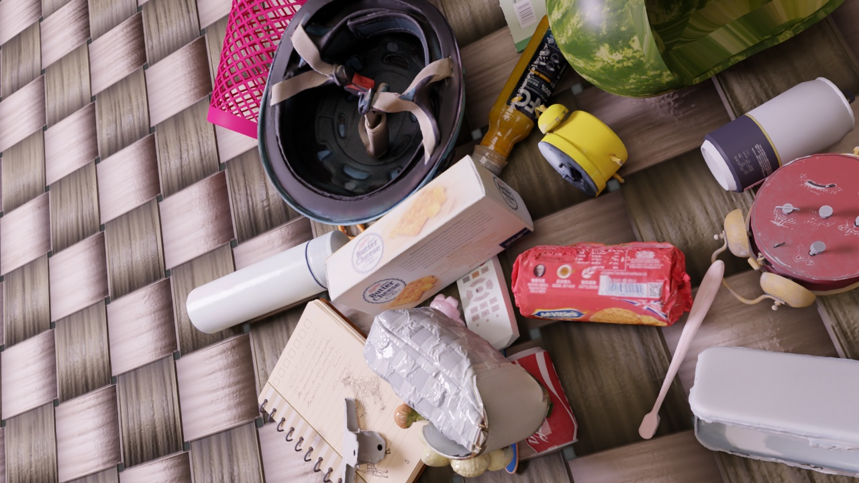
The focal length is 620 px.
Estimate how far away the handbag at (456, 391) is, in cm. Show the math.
Opposite edges: (376, 316), (535, 432)
Physical size ≈ 18.9 cm
Size in pixels = √((535 - 376)² + (432 - 316)²) = 197 px
Distance = focal length × physical size / size in pixels = 620 × 18.9 / 197 = 59.5 cm
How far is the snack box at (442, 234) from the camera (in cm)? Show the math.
Opposite edges: (331, 301), (509, 185)
Physical size ≈ 22.7 cm
Size in pixels = √((509 - 331)² + (301 - 185)²) = 212 px
Distance = focal length × physical size / size in pixels = 620 × 22.7 / 212 = 66.4 cm
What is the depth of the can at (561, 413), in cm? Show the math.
Opposite edges: (519, 351), (552, 451)
Physical size ≈ 10.5 cm
Size in pixels = √((552 - 519)² + (451 - 351)²) = 105 px
Distance = focal length × physical size / size in pixels = 620 × 10.5 / 105 = 62.0 cm
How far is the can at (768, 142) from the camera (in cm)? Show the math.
Opposite edges: (711, 172), (846, 97)
Physical size ≈ 14.4 cm
Size in pixels = √((846 - 711)² + (172 - 97)²) = 154 px
Distance = focal length × physical size / size in pixels = 620 × 14.4 / 154 = 58.0 cm
